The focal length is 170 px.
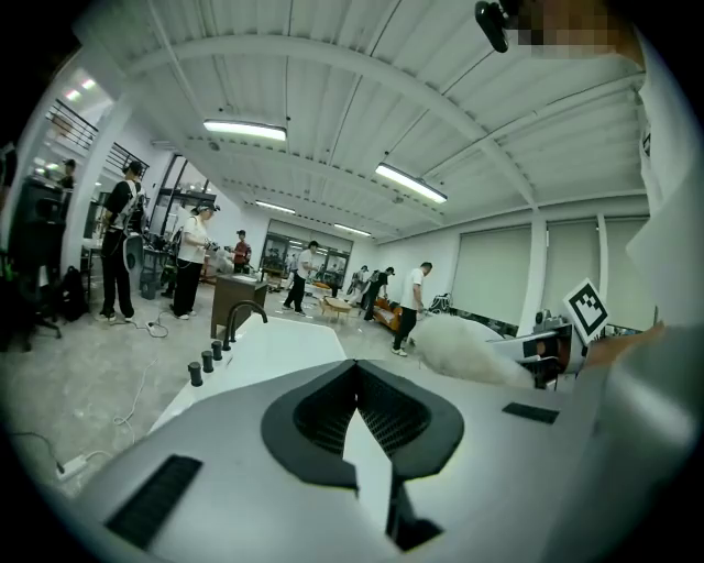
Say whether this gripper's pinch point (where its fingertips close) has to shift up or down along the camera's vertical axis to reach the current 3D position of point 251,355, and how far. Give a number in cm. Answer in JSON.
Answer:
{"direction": "down", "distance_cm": 34.8}

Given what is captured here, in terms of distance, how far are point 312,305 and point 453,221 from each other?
13.103ft

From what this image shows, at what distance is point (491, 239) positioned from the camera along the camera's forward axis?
2468 mm

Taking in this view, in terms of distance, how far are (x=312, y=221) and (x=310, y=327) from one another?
420.9cm

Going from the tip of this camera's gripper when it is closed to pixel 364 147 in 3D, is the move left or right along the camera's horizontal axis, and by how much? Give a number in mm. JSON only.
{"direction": "right", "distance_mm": 147}

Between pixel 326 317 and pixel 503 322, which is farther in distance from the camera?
pixel 326 317

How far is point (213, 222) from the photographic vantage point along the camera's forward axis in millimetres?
4204

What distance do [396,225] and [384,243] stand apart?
0.736 metres

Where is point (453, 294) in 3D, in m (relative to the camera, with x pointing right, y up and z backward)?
(2.059, -0.284, -3.105)

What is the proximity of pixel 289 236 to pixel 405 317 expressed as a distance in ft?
13.387

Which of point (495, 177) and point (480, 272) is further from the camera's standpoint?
point (480, 272)

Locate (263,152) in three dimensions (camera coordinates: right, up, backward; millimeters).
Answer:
(-1482, 2122, -2150)

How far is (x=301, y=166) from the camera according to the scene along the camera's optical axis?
2354 millimetres

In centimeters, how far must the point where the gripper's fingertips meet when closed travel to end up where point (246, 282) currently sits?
187.0

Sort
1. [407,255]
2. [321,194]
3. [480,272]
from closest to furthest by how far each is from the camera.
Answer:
[480,272]
[321,194]
[407,255]

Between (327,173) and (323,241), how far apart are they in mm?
2688

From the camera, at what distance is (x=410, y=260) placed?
175.51 inches

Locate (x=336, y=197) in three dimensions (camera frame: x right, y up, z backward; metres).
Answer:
(-0.404, 1.961, -3.674)

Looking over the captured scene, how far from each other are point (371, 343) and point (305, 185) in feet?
11.612

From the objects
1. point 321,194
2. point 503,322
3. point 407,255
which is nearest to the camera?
point 503,322

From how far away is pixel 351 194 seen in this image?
11.102 ft

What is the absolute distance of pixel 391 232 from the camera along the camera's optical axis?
4796 millimetres

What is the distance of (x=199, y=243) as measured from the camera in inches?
62.50

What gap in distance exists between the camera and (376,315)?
415.2cm

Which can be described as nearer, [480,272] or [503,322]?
[503,322]

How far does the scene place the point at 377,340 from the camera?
3.000 m

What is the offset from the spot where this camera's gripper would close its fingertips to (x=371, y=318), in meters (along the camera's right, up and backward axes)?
(0.466, -0.948, -4.182)
